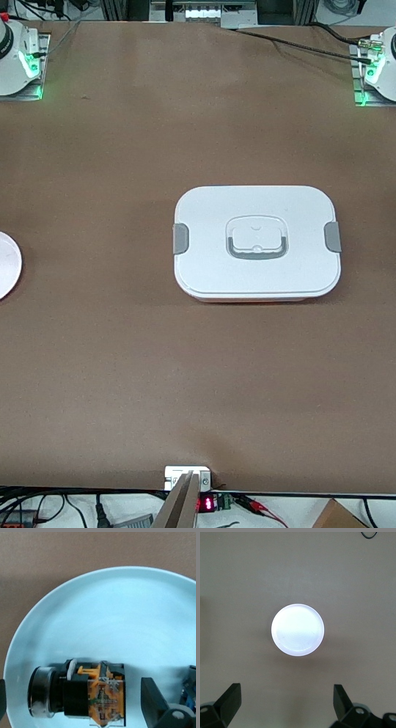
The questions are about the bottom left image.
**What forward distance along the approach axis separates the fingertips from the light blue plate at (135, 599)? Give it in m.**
0.006 metres

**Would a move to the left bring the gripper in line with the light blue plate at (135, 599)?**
No

